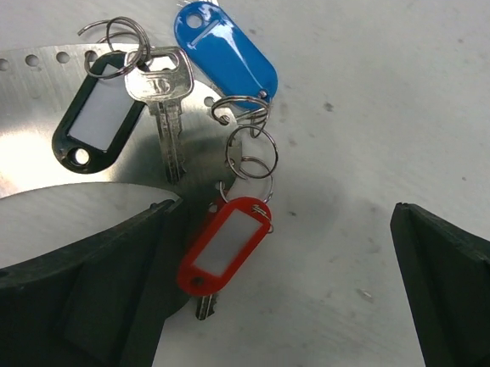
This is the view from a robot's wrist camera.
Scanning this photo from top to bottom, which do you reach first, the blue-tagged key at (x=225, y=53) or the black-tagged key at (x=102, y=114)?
the blue-tagged key
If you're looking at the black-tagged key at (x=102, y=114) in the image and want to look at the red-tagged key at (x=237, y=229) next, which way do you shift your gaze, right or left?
right
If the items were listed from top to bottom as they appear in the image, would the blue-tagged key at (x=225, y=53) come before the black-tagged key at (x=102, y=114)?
yes
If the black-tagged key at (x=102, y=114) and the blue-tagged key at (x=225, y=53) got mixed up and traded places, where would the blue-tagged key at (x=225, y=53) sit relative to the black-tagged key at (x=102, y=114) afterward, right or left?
left
